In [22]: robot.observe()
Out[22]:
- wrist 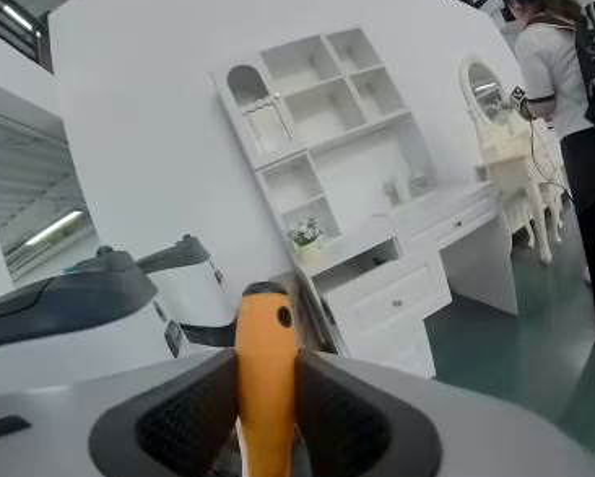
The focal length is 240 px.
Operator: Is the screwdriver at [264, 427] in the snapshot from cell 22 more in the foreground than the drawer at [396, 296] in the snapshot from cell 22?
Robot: Yes.
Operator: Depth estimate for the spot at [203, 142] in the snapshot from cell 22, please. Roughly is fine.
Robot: It's 1.4 metres away.
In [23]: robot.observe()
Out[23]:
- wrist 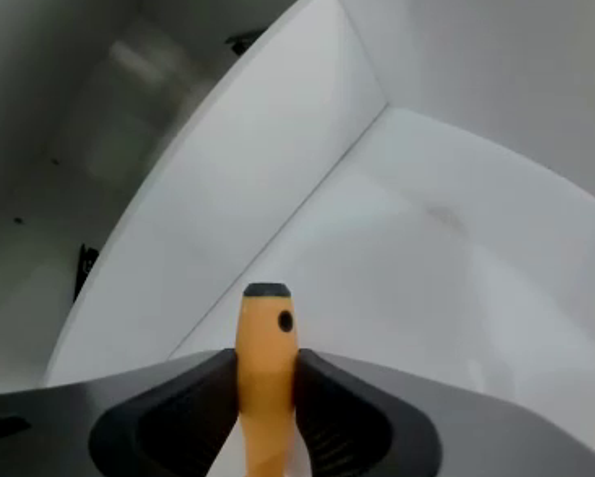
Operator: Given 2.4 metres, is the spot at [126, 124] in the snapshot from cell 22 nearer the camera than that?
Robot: Yes.
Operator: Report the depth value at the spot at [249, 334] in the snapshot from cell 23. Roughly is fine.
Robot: The camera is 0.1 metres from the spot at [249, 334] in the snapshot from cell 23.
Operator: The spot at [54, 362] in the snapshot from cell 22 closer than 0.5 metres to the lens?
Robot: Yes.
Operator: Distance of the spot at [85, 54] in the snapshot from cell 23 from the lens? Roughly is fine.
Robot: Roughly 0.3 metres.
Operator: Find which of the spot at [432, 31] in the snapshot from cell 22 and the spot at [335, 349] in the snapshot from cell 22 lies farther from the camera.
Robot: Looks like the spot at [432, 31] in the snapshot from cell 22.
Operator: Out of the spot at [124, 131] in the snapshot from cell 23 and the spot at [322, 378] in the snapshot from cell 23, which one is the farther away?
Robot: The spot at [124, 131] in the snapshot from cell 23 sits farther back.
